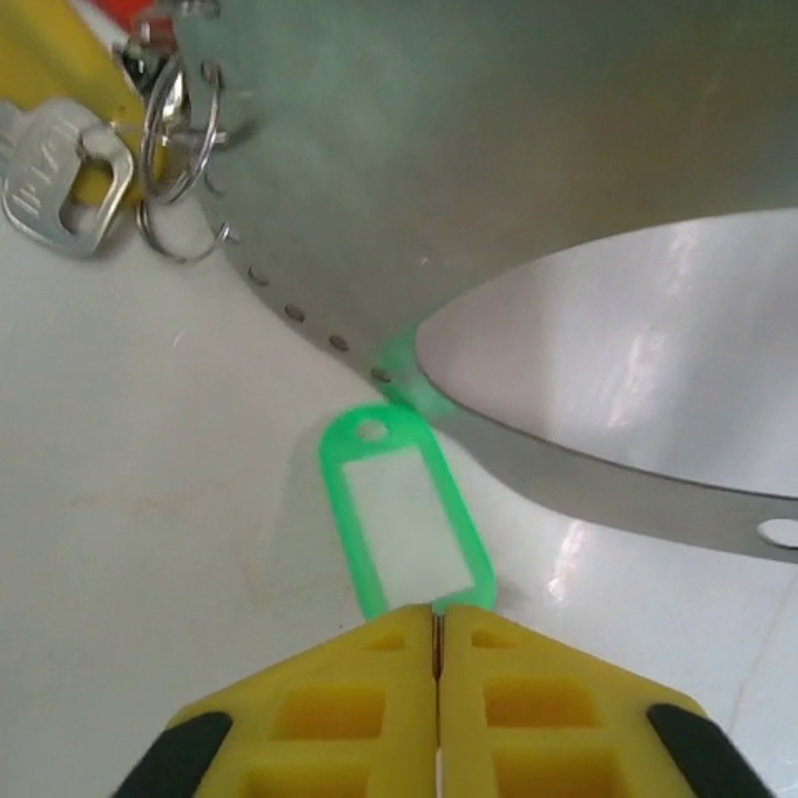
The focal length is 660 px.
What two moves in the plane at right angles to the fingers would put the TCP in line with the yellow-tagged key?
A. 72 mm right, then 78 mm up
B. 72 mm right, then 78 mm down
C. 72 mm left, then 78 mm up
D. 72 mm left, then 78 mm down
Answer: C
how much further does the gripper need to advance to be level with the yellow-tagged key
A. 29 mm
B. 81 mm
C. 58 mm
D. 41 mm
Answer: C
